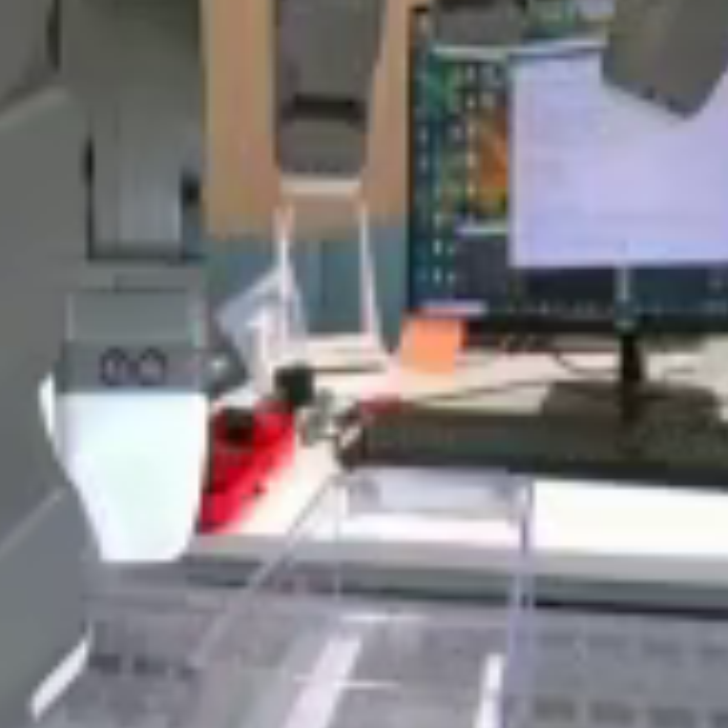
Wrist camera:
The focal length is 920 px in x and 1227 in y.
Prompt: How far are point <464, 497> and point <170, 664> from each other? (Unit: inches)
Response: 6.5 in

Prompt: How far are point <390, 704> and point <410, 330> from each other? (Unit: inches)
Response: 30.3 in

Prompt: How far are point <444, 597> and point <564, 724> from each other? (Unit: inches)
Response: 3.8 in

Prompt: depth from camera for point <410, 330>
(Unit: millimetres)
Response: 1148 mm

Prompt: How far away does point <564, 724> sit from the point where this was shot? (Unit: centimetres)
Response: 39.4 cm

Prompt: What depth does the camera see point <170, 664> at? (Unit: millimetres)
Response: 475 mm

